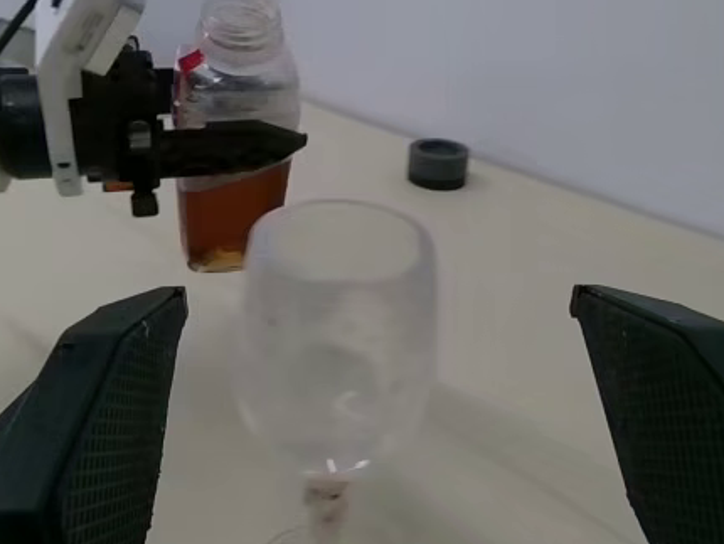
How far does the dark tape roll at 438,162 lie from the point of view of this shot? About 26.7 inches.
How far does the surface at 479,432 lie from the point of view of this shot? About 14.9 inches.
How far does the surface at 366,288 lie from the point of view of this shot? About 8.3 inches.
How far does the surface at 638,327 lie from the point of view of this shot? About 3.5 inches.
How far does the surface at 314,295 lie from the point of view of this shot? About 8.3 inches.
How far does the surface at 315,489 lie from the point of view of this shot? About 10.2 inches.
